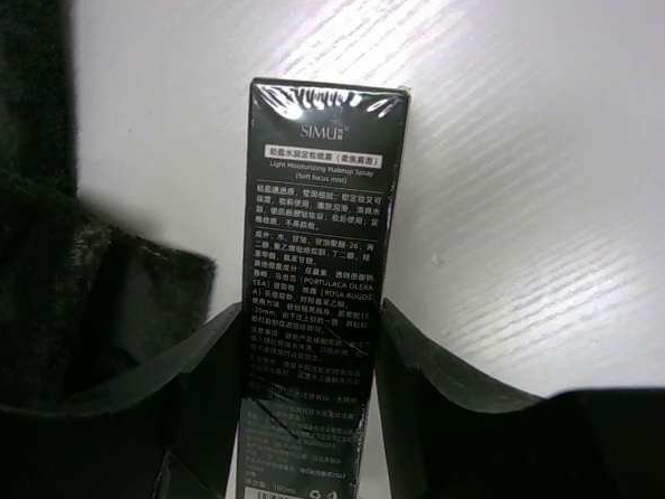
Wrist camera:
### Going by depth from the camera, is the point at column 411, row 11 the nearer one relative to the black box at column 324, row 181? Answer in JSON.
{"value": false}

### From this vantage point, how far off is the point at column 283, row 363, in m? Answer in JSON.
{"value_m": 0.132}

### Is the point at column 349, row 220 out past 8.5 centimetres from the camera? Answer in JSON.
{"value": true}

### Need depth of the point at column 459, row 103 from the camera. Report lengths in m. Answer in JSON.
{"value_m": 0.148}

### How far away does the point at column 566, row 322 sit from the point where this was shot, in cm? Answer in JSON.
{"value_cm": 16.3}

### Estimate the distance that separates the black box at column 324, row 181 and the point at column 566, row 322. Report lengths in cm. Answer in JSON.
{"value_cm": 10.9}

